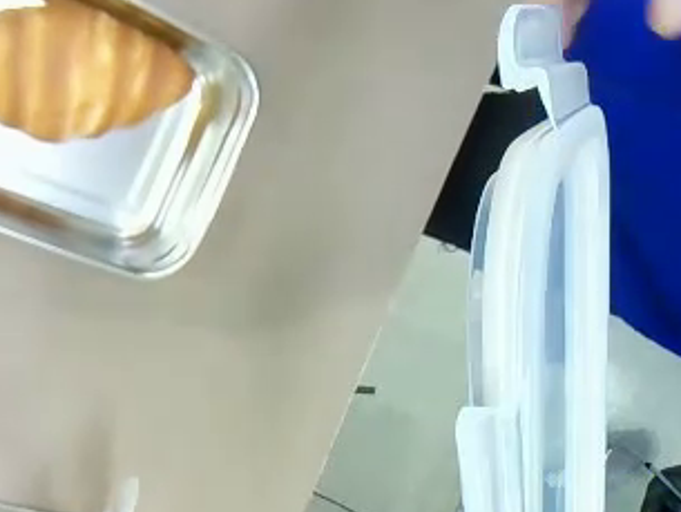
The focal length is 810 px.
Prompt: Compute the depth of the surface at (7, 443) in camera coordinates. [metres] Digits only.
Response: 0.448

Prompt: Give me the direct distance from the surface at (679, 454) to the surface at (144, 325). [metres] Digits only.
Response: 2.392

Prompt: Less than 1 m from the camera: is that where the surface at (664, 392) is? Answer yes or no.
Response: no

Prompt: I'm trying to tell which is farther from the camera, the surface at (418, 405) or the surface at (365, 21).
Response: surface at (418, 405)

Prompt: closer one? the surface at (144, 325) / the surface at (311, 392)
Response: surface at (144, 325)

Prompt: I need to know if the surface at (679, 454) is closer than 4.4 m to the camera. Answer yes or no.
Response: yes

